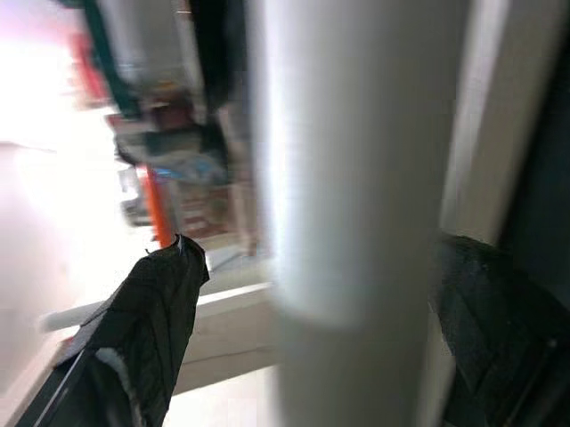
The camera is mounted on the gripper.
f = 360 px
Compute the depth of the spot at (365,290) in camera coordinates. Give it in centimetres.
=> 7.2 cm.
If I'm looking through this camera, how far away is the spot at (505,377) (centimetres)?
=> 6.7 cm.
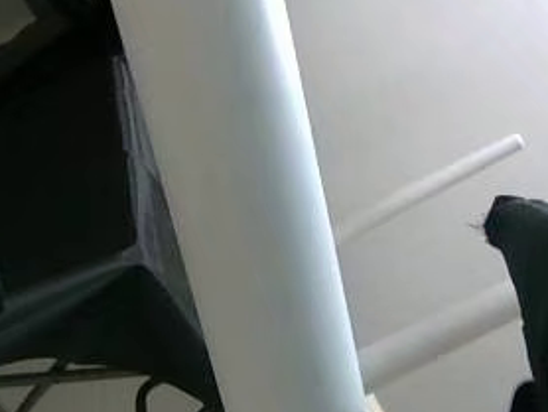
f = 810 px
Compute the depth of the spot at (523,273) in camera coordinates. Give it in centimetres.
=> 10.5 cm.
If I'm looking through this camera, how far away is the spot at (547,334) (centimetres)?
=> 9.8 cm.
